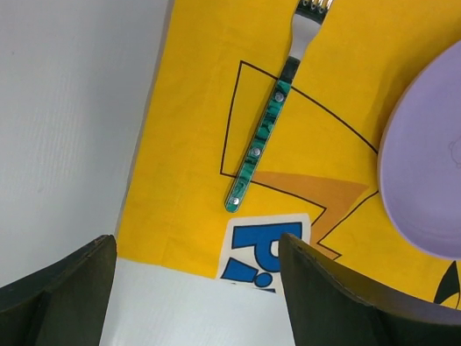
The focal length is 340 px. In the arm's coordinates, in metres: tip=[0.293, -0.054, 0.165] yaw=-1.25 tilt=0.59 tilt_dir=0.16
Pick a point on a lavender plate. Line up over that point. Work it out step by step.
Lavender plate: at (423, 155)
Spot straight below the gripper: (179, 171)
Offset right in the image ≈ 0.215 m
Offset up in the image ≈ 0.010 m
Image right, in the arm's axes = (cos(yaw), sin(yaw)) = (cos(-1.25), sin(-1.25)) = (0.315, -0.949)
Image up, in the arm's axes = (-sin(yaw), cos(yaw)) = (0.949, 0.315)
Move = offset right × image right + offset up × image up = 0.215 × (0.315, -0.949) + 0.010 × (0.949, 0.315) = (0.077, -0.201) m
Target = tip + move = (0.293, -0.054) + (0.077, -0.201) = (0.370, -0.255) m
Length of the move = √(0.077² + (-0.201)²) = 0.215 m
Already lined up (within 0.02 m)? 0.215 ≥ 0.02, so no
